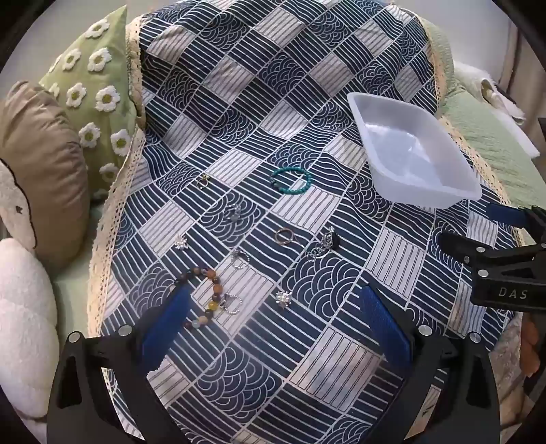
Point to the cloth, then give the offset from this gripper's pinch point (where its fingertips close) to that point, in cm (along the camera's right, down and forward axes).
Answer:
[259,112], offset (-2.4, -26.2, 24.4)

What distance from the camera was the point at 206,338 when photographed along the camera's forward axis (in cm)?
19.7

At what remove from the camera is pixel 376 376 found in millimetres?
159

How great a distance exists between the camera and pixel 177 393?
0.159 metres

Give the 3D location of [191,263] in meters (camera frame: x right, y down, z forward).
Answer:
(-0.101, 0.046, 0.248)

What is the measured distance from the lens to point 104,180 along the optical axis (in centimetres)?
29.4

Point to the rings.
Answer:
(284, 236)

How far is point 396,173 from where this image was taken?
0.309 metres

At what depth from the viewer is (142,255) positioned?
0.844ft

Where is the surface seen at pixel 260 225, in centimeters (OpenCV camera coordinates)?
(-1.5, -0.2, 27.2)

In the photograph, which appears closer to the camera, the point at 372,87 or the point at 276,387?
the point at 276,387

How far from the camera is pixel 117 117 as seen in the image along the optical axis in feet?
0.796

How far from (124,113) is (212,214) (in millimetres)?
249

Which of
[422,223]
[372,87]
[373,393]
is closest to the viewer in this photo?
[373,393]

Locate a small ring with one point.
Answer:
(232,304)

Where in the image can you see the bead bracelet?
[205, 294]

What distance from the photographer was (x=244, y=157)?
1.159 feet

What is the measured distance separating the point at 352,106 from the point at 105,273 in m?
0.493

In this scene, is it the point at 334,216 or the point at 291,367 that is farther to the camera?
the point at 334,216

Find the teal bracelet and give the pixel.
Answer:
[292, 179]

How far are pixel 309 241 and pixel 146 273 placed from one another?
21.8 cm

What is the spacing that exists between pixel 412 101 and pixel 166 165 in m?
0.583
